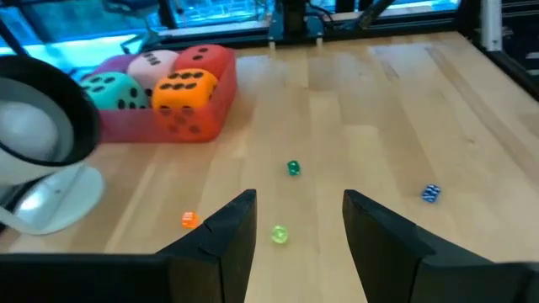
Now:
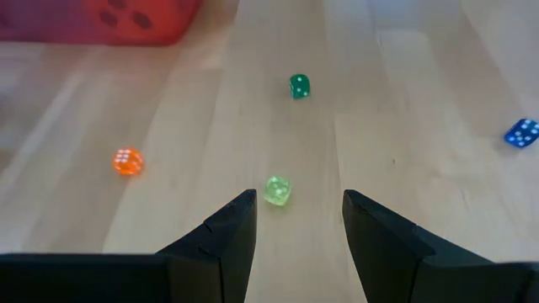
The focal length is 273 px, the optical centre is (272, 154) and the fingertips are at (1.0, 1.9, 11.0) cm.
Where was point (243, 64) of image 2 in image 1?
[258, 154]
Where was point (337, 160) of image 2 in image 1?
[317, 214]
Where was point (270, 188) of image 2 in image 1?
[275, 233]
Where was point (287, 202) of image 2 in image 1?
[286, 241]
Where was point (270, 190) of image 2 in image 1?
[275, 233]
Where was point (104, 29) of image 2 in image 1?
[170, 133]
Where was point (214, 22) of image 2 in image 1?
[238, 125]
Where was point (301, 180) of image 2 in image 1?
[295, 227]
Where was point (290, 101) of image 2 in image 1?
[287, 178]
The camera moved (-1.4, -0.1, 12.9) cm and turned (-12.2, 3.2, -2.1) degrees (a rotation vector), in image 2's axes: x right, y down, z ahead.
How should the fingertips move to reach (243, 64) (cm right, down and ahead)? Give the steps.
In image 1: (258, 154)
Lens distortion: small
Without the rotation = (258, 154) rotated by (12.2, -3.2, 2.1) degrees = (243, 94)
Parallax in y = 94 - 64 = 30 px
Pixels from centre = 94 - 154 = -60 px
Depth = (focal length × move down - pixels from centre × move ahead) / parallax = (273 × (-0.1) - (-60) × 12.9) / 30 = (-27.3 - (-774)) / 30 = 746.7 / 30 = 24.9 cm
Right of the camera = (x - centre x) × depth / focal length = (243 - 272) × 24.9 / 273 = -2.6 cm
Down from the camera = (y - centre y) × depth / focal length = (64 - 154) × 24.9 / 273 = -8.2 cm
Offset = (right, down, depth) - fingertips = (-2.6, -8.2, 24.9) - (1.0, 1.9, 11.0) = (-3.6, -10.1, 13.9) cm
Is that point where the fingertips would close? no
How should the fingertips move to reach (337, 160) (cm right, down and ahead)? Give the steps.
In image 1: (317, 214)
Lens distortion: small
Without the rotation = (317, 214) rotated by (12.2, -3.2, 2.1) degrees = (299, 156)
Parallax in x = 299 - 337 = -38 px
Pixels from centre = 299 - 272 = 27 px
Depth = (focal length × move right - pixels from centre × move ahead) / parallax = (273 × (-1.4) - 27 × 12.9) / (-38) = (-382.2 - 348.3) / (-38) = -730.5 / (-38) = 19.2 cm
Right of the camera = (x - centre x) × depth / focal length = (337 - 272) × 19.2 / 273 = 4.6 cm
Down from the camera = (y - centre y) × depth / focal length = (160 - 154) × 19.2 / 273 = 0.4 cm
Offset = (right, down, depth) - fingertips = (4.6, 0.4, 19.2) - (1.0, 1.9, 11.0) = (3.6, -1.5, 8.2) cm
Is that point where the fingertips would close? no
